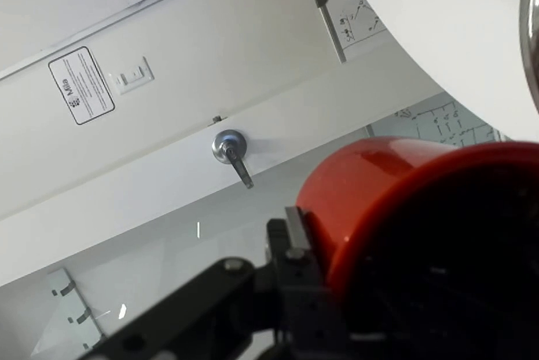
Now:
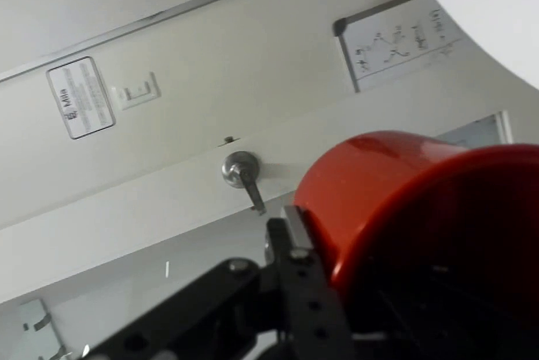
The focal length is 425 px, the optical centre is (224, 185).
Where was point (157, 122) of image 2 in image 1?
[153, 104]
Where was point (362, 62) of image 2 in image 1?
[346, 31]
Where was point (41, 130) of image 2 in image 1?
[48, 118]
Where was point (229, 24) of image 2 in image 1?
[214, 4]
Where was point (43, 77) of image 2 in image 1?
[46, 69]
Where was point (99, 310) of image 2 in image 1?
[116, 276]
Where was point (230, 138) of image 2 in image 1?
[218, 118]
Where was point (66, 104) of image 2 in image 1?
[69, 92]
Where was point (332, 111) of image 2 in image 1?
[312, 85]
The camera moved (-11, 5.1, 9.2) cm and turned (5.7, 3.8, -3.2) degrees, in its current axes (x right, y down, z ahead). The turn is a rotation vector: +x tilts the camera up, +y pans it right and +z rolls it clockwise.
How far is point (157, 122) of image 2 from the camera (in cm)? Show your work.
Match in image 1: (153, 104)
Lens distortion: small
Corrected for the turn = (153, 104) rotated by (-5.7, -3.8, 3.2) degrees = (128, 142)
Parallax in x = 128 - 157 = -29 px
Pixels from centre = 128 - 224 = -96 px
Depth = (focal length * move right - pixels from centre * move ahead) / parallax = (425 * (-11) - (-96) * 9.2) / (-29) = (-4675 - (-883.2)) / (-29) = -3791.8 / (-29) = 130.8 cm
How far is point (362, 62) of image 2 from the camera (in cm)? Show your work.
Match in image 1: (346, 31)
Lens distortion: small
Corrected for the turn = (346, 31) rotated by (-5.7, -3.8, 3.2) degrees = (320, 85)
Parallax in x = 320 - 362 = -42 px
Pixels from centre = 320 - 224 = 96 px
Depth = (focal length * move right - pixels from centre * move ahead) / parallax = (425 * (-11) - 96 * 9.2) / (-42) = (-4675 - 883.2) / (-42) = -5558.2 / (-42) = 132.3 cm
